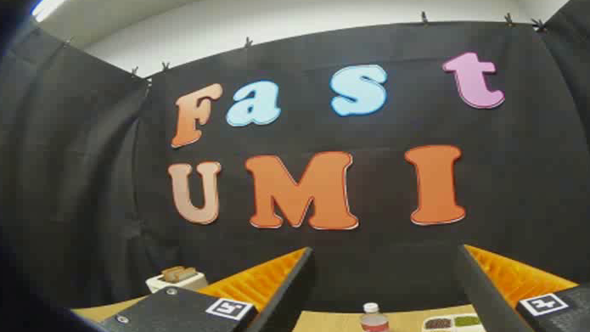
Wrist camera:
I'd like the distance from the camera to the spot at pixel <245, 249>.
31.3 inches.

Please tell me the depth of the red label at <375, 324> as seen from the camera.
18.1 inches.

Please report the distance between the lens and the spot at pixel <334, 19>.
35.3 inches.

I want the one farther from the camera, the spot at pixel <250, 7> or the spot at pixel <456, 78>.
The spot at pixel <250, 7>.

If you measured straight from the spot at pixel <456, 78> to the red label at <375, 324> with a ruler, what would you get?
32.1 inches.

